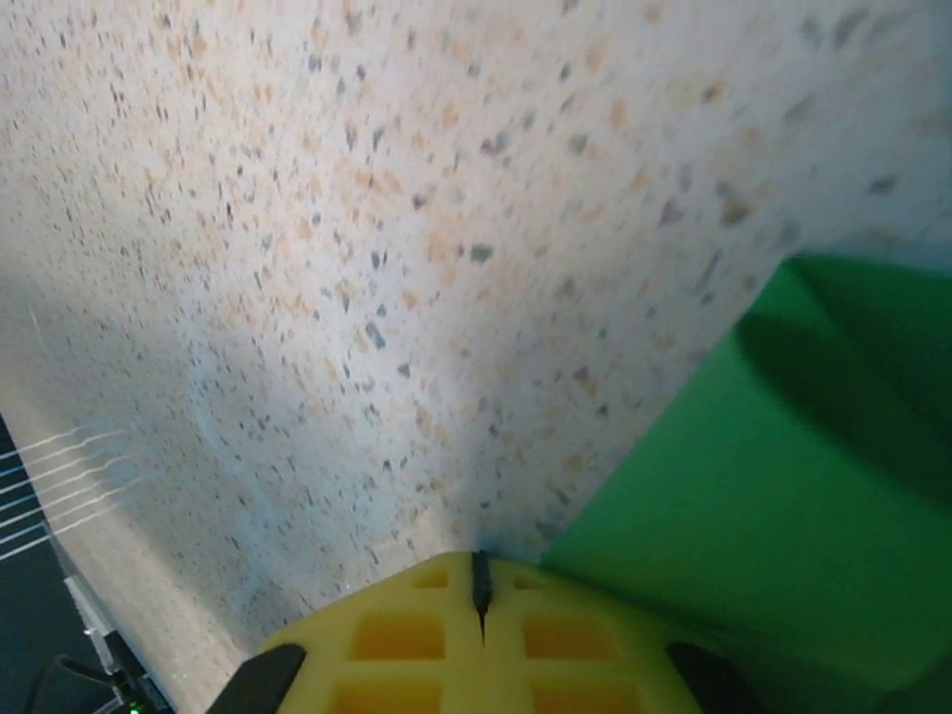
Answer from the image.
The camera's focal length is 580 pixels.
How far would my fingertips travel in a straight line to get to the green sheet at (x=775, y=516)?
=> Estimated at 5.0 cm.
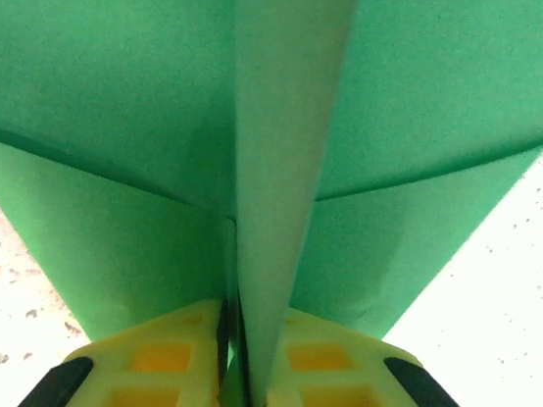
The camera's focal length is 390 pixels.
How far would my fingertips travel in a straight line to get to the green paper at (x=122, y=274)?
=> Estimated at 3.0 cm.
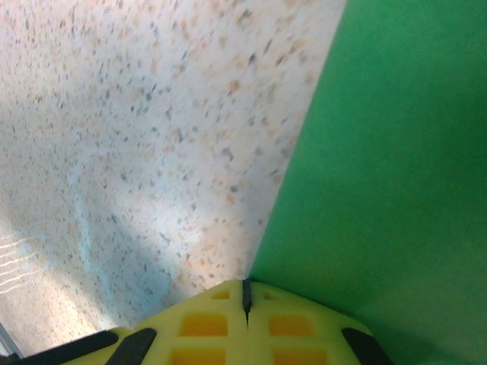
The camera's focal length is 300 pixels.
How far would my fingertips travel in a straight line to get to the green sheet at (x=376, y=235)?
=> Estimated at 4.7 cm.
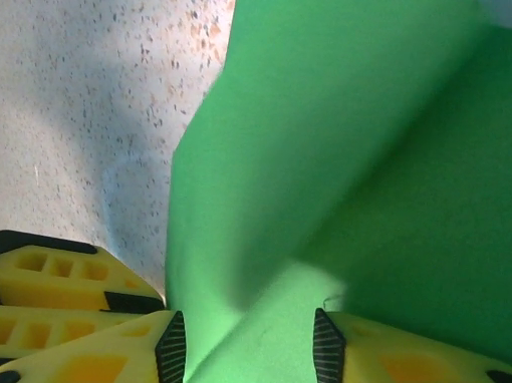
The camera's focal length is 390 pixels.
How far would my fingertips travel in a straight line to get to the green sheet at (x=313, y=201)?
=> Estimated at 3.4 cm.
